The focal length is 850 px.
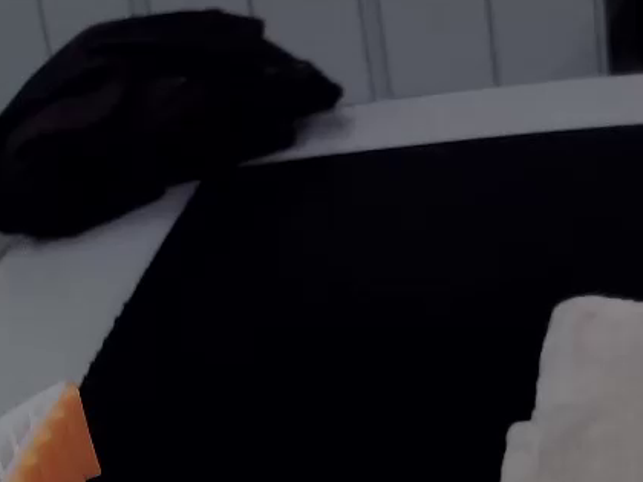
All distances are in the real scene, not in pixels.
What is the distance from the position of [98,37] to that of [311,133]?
0.30 meters

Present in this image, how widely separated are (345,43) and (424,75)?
35.9cm

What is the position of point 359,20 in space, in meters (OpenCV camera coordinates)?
(0.140, -0.905, 3.362)

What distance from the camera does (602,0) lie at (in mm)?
3215

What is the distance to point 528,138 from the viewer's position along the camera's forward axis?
2.801 feet

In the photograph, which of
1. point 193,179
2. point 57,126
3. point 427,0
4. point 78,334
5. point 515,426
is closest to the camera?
point 515,426

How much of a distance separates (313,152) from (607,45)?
277.1 centimetres

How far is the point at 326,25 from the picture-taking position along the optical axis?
3.38m

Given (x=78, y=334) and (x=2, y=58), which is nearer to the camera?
(x=78, y=334)

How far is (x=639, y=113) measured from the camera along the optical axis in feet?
2.97

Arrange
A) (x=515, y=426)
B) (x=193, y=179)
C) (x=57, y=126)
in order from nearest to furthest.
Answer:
(x=515, y=426) → (x=57, y=126) → (x=193, y=179)

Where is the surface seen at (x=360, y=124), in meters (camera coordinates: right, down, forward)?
(0.047, -0.143, 1.029)

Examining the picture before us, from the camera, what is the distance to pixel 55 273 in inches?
30.61

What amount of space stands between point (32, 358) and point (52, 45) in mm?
3216

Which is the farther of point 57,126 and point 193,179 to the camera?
point 193,179

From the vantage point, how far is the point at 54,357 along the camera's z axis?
619mm

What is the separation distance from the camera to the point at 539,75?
3.38 metres

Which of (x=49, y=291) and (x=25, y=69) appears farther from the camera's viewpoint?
(x=25, y=69)

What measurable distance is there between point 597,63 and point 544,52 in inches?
9.31

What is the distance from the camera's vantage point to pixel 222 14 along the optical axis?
3.445 feet

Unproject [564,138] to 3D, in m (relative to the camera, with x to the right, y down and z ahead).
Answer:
(0.247, -0.107, 0.836)

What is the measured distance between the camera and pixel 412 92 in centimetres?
348.3

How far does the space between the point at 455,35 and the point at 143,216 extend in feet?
8.89
